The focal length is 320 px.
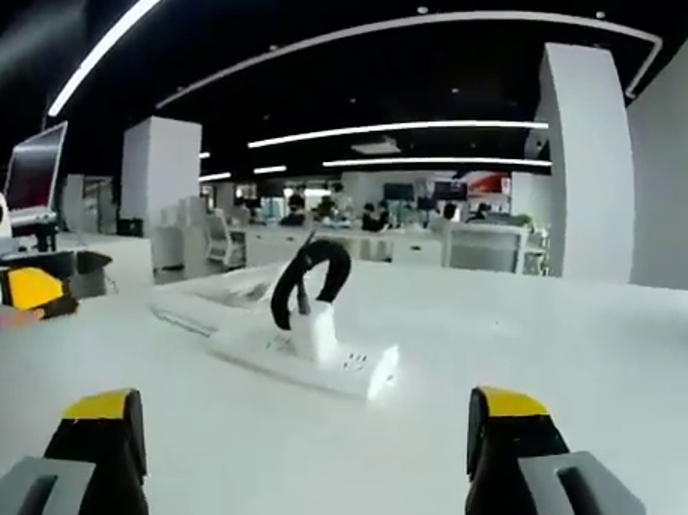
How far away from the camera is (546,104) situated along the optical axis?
8.123 ft

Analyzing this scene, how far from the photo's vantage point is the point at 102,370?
261mm

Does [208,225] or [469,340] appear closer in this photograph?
[469,340]

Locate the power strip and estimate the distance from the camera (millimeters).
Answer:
(308, 356), 307 millimeters

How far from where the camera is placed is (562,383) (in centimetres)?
27.4

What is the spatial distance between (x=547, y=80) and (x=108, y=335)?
3492 millimetres

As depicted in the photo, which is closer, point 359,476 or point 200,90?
point 359,476

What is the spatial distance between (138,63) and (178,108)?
1.429m

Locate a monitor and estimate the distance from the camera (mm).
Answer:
(38, 168), 523 mm

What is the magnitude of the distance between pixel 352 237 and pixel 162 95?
3501 millimetres

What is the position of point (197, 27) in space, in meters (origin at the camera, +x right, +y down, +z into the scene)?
(-1.366, -2.303, 2.294)

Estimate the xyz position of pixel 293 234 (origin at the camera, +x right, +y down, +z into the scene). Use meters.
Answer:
(-0.470, -0.212, 2.954)

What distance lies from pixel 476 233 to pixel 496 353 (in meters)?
1.288

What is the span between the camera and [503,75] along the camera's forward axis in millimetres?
2907

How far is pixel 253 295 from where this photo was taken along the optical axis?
0.593m

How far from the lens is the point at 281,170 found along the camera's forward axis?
503.9cm

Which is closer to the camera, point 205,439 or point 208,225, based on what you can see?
point 205,439

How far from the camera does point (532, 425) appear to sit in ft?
0.250

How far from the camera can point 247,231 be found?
123.68 inches
